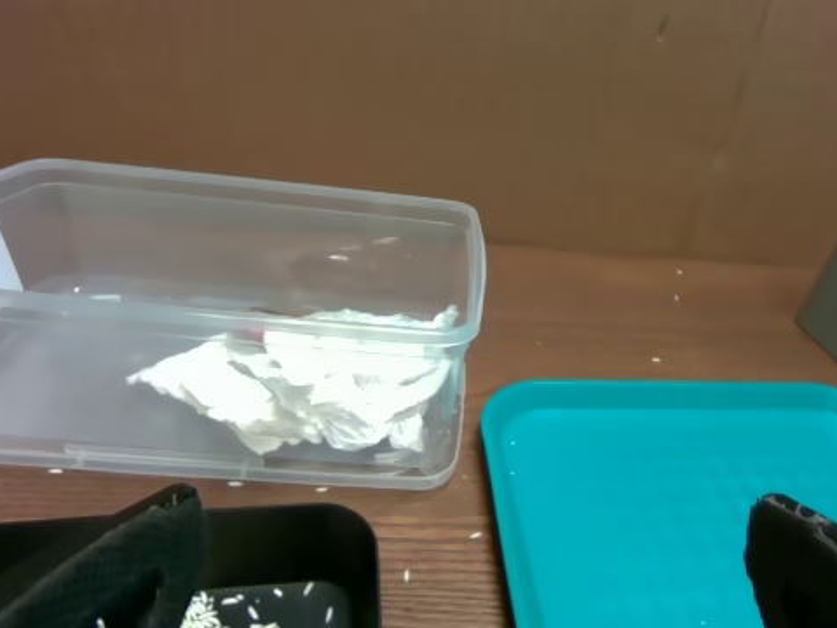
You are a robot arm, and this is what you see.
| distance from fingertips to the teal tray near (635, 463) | 11 in |
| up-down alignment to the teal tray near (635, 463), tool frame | down: 6 in |
